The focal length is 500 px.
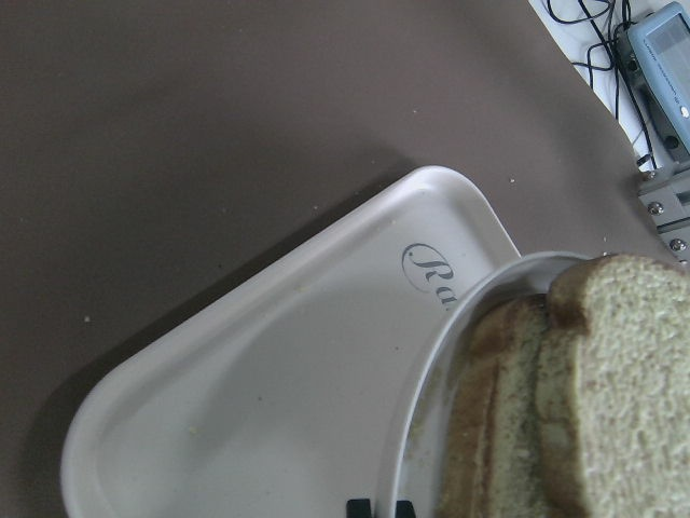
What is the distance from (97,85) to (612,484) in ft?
0.763

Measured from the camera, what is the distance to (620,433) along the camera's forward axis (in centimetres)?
17.7

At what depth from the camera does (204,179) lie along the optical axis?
20.1cm

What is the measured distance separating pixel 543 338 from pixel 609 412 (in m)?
0.033

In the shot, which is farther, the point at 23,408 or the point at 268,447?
the point at 268,447

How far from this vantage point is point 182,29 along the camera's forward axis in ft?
0.699

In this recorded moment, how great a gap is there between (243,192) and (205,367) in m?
0.073

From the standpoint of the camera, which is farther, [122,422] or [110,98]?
[110,98]

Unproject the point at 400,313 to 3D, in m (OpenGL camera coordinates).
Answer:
(0.025, -0.024, -0.232)

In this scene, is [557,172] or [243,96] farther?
[557,172]

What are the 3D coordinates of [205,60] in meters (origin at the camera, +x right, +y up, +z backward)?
(-0.060, 0.086, -0.215)

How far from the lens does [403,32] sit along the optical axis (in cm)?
28.5

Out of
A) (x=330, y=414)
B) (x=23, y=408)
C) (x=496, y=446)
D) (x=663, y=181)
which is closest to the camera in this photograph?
(x=23, y=408)

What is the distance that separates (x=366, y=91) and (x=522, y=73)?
137 mm

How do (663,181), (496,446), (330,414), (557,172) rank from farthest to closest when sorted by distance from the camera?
1. (663,181)
2. (557,172)
3. (330,414)
4. (496,446)

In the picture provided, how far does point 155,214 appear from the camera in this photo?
18.8 cm

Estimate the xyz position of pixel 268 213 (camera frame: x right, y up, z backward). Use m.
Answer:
(-0.032, 0.021, -0.212)

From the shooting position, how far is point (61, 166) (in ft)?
0.576

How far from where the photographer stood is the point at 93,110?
0.186 metres

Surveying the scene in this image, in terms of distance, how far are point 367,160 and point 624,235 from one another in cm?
21.3

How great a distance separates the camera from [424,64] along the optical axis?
28.6 centimetres

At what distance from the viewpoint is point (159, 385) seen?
6.71 inches

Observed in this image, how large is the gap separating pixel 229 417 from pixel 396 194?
0.124 m
